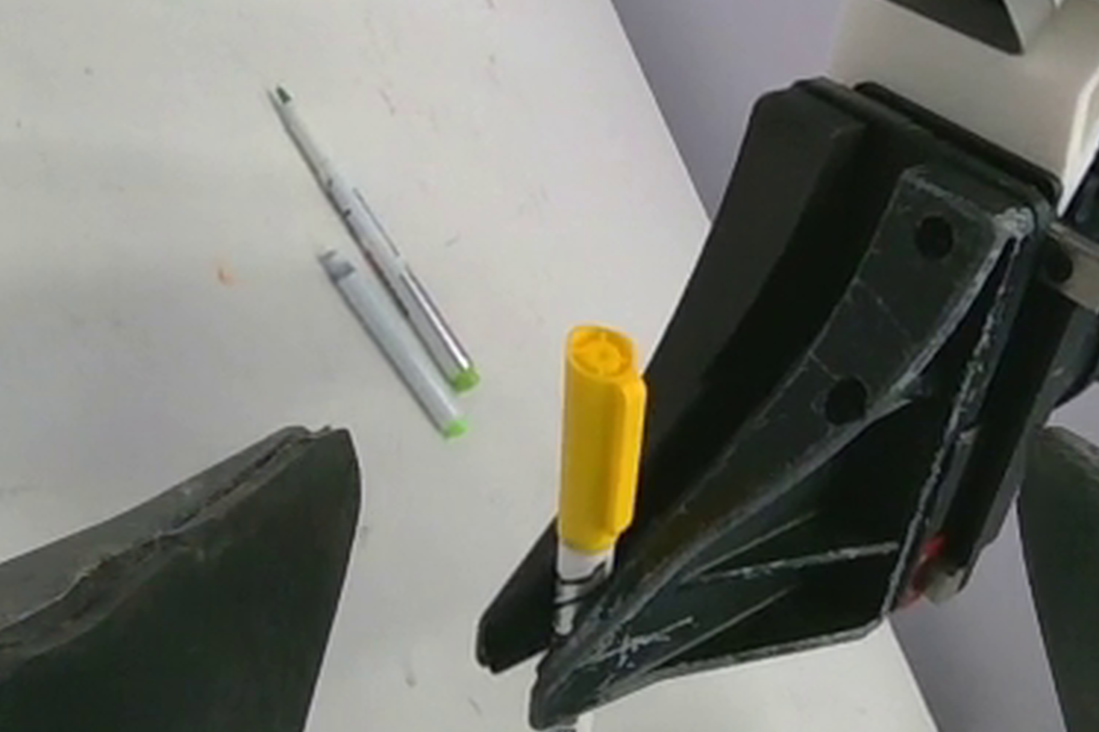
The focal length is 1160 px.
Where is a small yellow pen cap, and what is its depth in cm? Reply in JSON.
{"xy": [603, 392], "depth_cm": 18.1}
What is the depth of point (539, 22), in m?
0.672
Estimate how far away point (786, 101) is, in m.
0.222
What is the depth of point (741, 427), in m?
0.213
